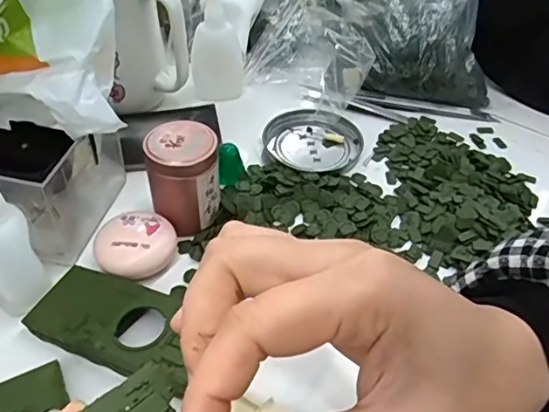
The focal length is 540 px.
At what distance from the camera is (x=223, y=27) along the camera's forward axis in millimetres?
450

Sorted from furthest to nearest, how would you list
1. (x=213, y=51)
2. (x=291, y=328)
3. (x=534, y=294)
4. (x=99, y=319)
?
(x=213, y=51)
(x=99, y=319)
(x=534, y=294)
(x=291, y=328)

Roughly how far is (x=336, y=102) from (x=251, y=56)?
0.096 m

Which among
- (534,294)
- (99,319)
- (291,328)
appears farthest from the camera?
(99,319)

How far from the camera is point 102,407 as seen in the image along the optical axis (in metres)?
0.160

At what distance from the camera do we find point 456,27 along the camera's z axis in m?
0.463

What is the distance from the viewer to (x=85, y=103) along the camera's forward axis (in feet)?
1.011

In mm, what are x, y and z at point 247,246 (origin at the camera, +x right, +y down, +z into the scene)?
(-9, 13, 174)

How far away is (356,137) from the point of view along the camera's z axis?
17.53 inches

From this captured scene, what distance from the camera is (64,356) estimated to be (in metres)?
0.302

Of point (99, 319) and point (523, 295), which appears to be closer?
point (523, 295)

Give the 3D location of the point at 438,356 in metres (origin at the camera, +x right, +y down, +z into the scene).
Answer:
(0.049, 0.045, 0.159)

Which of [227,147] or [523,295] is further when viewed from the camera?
[227,147]

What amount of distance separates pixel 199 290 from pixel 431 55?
370mm

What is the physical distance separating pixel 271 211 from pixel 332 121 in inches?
4.71

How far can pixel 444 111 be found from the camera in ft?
1.565

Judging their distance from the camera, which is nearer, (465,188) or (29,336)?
(29,336)

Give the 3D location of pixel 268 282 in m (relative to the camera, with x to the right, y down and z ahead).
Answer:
(-0.002, 0.024, 0.172)

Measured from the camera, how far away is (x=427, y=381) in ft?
0.525

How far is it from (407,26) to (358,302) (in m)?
0.369

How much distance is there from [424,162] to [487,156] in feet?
0.187

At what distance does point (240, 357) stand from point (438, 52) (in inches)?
15.31

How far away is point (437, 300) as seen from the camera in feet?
0.536
